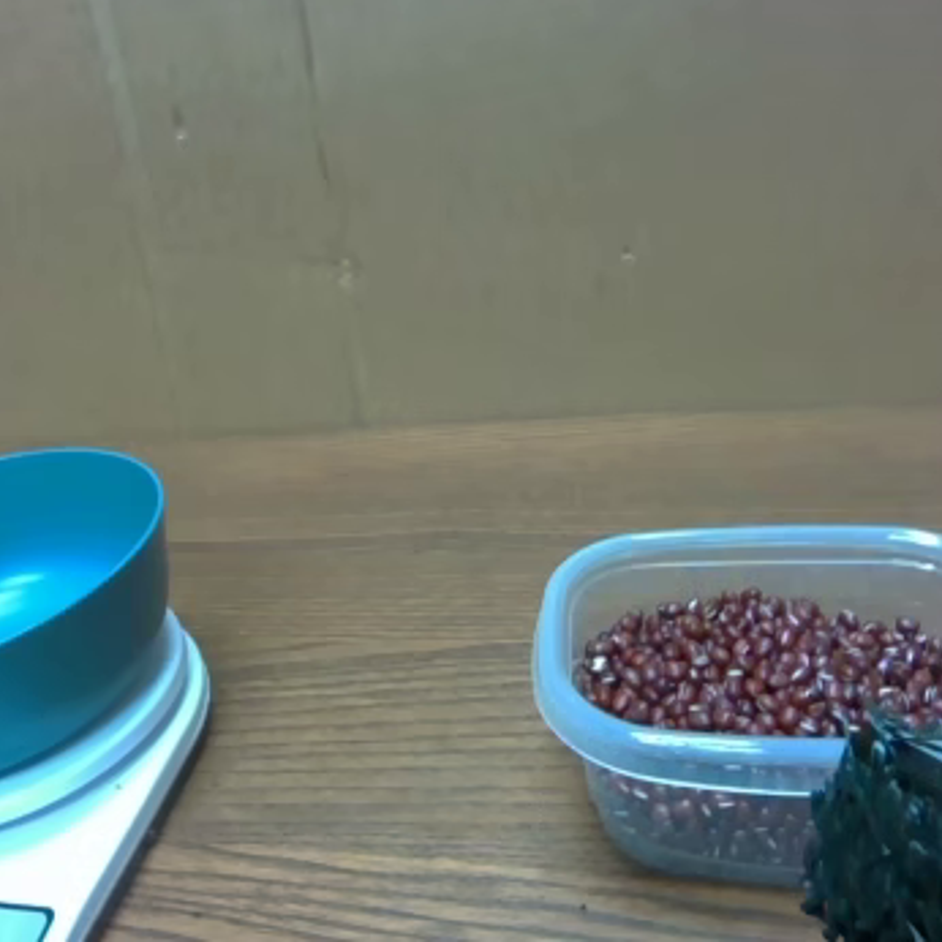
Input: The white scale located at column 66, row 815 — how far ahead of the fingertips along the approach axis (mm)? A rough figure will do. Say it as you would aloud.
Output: One hundred fifty-nine millimetres.
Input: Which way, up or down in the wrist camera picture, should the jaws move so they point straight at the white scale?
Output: Down.
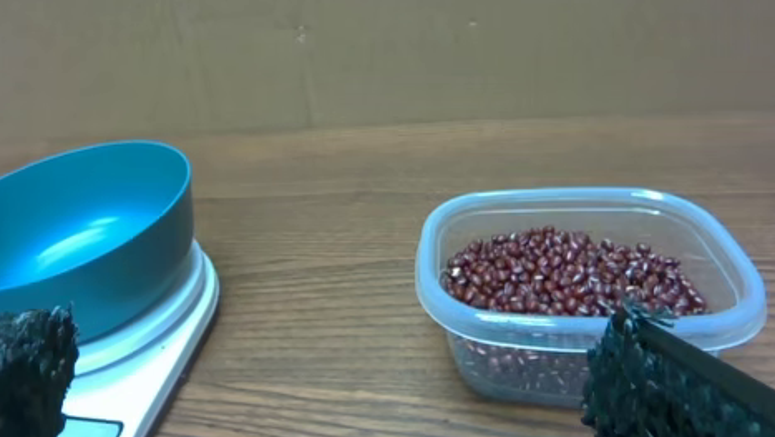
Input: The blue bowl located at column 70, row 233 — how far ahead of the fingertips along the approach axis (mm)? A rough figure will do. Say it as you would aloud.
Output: Two hundred sixty-nine millimetres.
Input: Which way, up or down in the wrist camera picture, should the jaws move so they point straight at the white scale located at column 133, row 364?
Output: Down.
